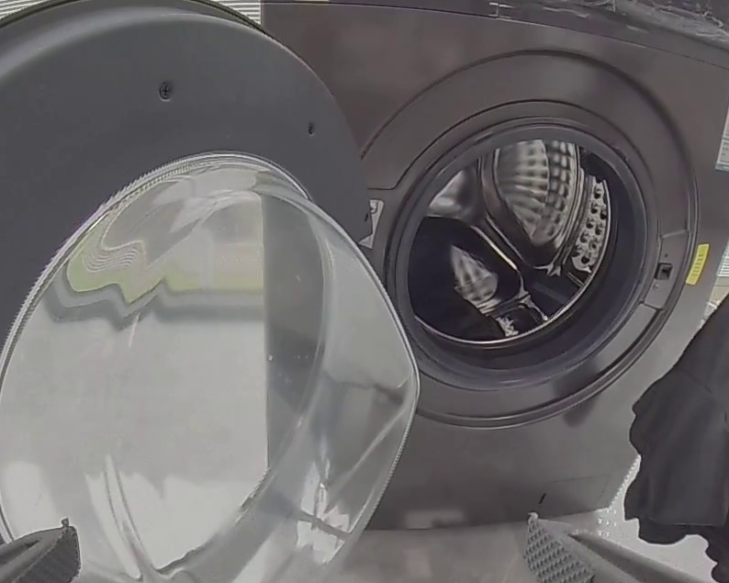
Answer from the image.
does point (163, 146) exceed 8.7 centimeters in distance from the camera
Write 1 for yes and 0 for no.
1
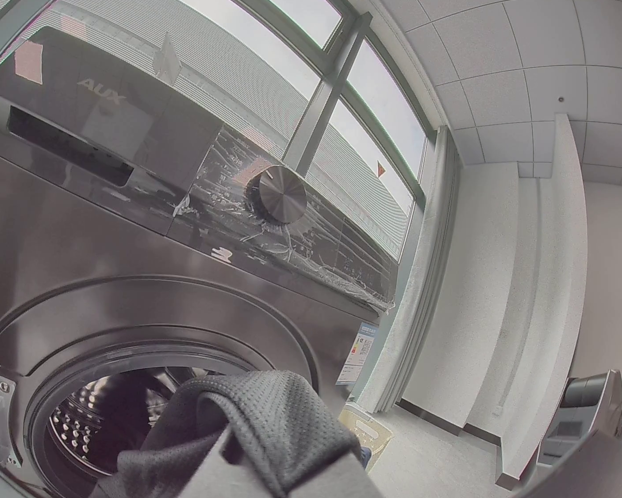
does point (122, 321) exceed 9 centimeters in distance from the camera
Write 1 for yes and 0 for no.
1
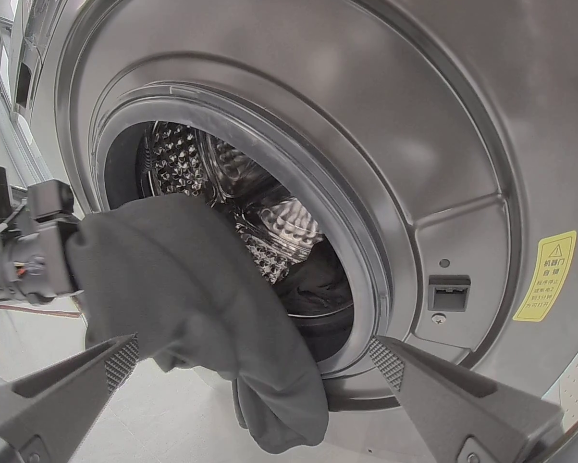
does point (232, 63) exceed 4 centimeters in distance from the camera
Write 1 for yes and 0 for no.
1
